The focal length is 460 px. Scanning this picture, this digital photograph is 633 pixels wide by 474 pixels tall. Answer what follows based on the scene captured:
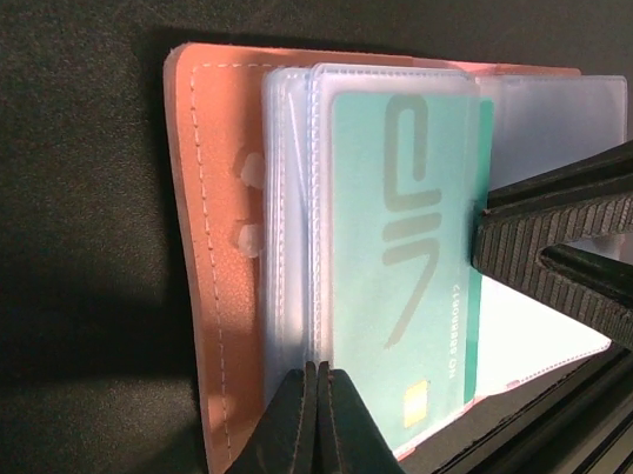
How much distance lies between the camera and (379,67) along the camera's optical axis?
0.296 feet

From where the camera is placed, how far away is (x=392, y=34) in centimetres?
10.8

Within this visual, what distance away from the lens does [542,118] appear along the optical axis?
13.5 centimetres

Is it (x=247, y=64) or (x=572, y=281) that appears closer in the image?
(x=247, y=64)

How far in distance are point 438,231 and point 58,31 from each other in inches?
3.32

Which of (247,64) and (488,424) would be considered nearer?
(247,64)

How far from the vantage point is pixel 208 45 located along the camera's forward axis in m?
0.07

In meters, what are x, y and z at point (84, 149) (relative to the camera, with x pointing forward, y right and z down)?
(0.070, -0.036, -0.013)

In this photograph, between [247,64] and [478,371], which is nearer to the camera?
[247,64]

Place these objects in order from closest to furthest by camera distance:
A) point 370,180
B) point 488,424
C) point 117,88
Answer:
point 117,88 < point 370,180 < point 488,424

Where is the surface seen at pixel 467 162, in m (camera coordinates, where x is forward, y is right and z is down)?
(0.113, 0.037, -0.018)

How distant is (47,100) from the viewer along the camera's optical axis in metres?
0.07

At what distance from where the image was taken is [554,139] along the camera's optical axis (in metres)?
0.14

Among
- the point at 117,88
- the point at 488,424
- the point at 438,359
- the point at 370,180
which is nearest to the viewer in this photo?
the point at 117,88

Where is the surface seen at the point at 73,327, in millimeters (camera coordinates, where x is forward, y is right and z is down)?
(73, -38, 14)

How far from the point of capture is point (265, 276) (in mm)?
86

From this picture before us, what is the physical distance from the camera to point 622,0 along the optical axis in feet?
0.62

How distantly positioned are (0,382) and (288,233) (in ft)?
0.16

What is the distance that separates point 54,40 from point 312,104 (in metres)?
0.04

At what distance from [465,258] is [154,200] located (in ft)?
0.26

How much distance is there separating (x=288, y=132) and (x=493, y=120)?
0.07m

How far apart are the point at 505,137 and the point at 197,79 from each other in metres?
0.09

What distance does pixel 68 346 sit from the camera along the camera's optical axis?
0.07 m
